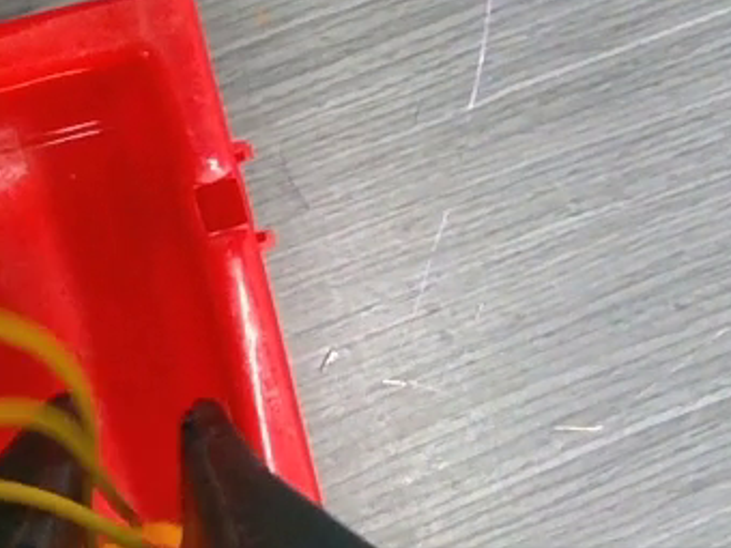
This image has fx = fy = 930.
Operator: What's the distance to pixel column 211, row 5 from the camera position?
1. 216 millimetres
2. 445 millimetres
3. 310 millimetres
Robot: 1
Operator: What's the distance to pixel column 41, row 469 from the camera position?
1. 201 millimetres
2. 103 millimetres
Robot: 2
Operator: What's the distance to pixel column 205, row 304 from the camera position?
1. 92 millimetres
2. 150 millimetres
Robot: 2
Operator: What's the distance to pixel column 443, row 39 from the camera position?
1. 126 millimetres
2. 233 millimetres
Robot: 2
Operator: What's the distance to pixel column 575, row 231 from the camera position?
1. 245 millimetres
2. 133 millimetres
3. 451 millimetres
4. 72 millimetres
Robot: 1
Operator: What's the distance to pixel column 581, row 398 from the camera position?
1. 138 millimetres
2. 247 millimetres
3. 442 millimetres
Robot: 2
